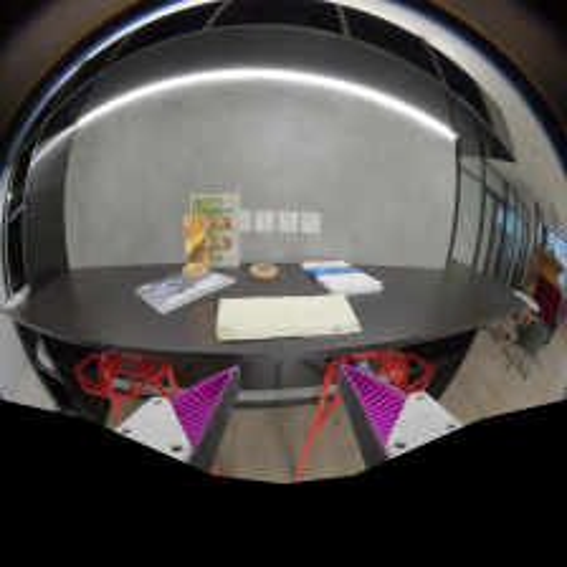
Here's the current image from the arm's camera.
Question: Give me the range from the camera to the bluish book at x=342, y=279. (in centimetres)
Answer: roughly 80.5 centimetres

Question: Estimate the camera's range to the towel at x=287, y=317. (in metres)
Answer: roughly 0.547 metres

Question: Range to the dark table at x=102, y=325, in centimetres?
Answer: roughly 44.9 centimetres

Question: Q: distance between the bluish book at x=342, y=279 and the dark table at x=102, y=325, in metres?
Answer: roughly 0.818 metres

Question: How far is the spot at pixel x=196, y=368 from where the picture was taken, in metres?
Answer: roughly 1.323 metres

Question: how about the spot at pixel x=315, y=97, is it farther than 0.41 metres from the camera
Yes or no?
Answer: yes

